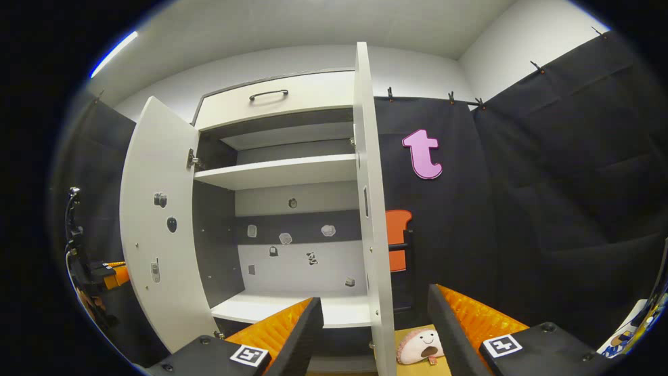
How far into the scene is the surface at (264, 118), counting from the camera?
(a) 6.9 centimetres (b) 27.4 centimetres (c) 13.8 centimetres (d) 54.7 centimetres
d
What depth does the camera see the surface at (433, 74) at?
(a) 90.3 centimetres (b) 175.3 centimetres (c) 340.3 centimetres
b
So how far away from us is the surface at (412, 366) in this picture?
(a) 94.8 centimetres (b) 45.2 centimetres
b
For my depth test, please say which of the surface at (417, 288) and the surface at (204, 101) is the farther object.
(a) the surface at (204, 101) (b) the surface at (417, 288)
b
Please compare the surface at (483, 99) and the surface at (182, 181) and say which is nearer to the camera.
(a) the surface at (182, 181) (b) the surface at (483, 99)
a
